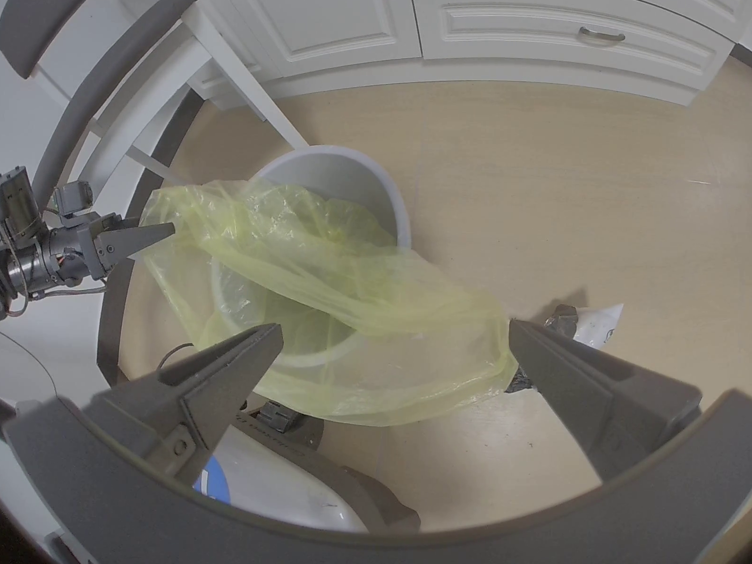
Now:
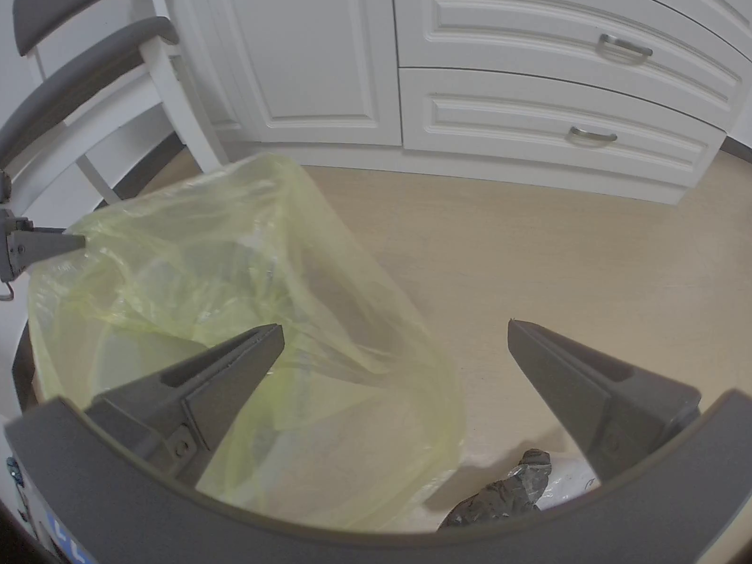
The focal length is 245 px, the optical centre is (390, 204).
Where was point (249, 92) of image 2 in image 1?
[264, 33]
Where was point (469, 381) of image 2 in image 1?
[505, 251]
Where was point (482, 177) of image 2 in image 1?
[500, 78]
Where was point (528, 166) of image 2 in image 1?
[543, 65]
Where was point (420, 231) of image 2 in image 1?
[449, 132]
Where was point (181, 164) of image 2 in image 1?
[209, 116]
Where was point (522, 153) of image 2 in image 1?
[536, 53]
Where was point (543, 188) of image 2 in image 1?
[558, 85]
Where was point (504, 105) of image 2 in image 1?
[515, 10]
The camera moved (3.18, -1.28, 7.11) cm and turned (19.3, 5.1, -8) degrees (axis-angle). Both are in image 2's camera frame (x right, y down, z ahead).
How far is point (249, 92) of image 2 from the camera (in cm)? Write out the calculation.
In image 1: (264, 33)
Lens distortion: too large to triangulate
Estimated depth: about 51.2 cm
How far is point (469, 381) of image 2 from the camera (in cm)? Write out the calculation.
In image 1: (505, 251)
Lens distortion: too large to triangulate
Estimated depth: about 29.0 cm
